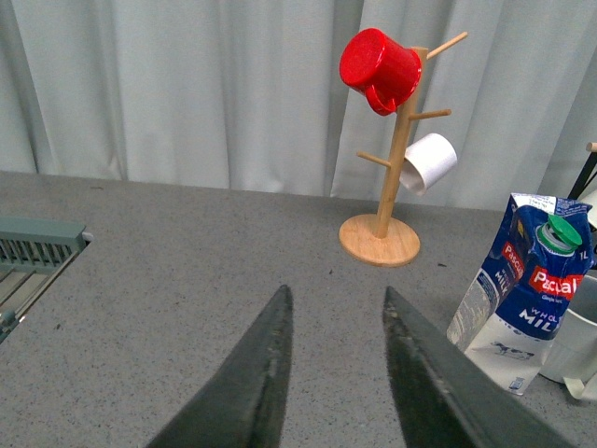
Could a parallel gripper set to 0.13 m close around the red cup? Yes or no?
Yes.
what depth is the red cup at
0.397 m.
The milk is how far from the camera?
0.307 m.
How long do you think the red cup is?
0.094 m.
